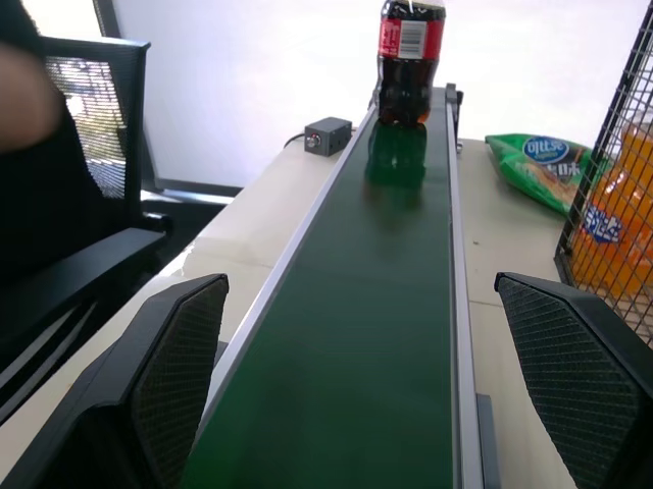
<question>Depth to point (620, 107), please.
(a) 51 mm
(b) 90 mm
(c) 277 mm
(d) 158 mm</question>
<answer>(c) 277 mm</answer>
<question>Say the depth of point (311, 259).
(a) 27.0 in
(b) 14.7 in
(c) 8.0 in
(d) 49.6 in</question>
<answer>(c) 8.0 in</answer>
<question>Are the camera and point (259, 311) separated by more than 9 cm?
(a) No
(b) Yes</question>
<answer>(b) Yes</answer>
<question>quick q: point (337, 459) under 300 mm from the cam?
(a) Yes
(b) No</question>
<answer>(a) Yes</answer>
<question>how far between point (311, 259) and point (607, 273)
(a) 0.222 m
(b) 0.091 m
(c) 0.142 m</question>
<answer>(a) 0.222 m</answer>
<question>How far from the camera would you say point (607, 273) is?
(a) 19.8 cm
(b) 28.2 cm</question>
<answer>(b) 28.2 cm</answer>
